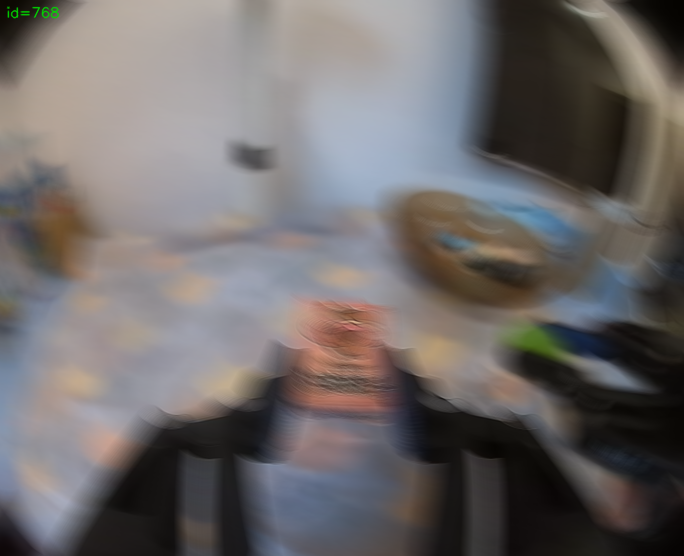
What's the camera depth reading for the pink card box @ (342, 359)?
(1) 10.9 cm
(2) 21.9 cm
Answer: 1
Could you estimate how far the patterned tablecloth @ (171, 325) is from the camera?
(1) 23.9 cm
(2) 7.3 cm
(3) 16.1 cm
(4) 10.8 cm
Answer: 1
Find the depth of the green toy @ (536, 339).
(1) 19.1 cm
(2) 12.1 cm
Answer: 2
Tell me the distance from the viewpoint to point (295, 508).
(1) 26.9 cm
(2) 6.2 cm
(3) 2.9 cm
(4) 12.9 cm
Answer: 4
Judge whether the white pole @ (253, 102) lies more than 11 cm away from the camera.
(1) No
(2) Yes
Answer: 2
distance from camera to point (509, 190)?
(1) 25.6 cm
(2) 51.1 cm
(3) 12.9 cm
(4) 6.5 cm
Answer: 2
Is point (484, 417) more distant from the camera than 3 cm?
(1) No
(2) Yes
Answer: 2
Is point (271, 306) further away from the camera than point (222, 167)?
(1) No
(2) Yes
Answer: 1
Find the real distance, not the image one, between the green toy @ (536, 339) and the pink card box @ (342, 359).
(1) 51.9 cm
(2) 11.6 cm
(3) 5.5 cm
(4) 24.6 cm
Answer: 2
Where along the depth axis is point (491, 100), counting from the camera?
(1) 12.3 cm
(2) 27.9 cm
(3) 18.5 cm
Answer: 2
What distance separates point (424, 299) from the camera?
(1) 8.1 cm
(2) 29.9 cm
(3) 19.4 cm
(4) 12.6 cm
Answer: 2
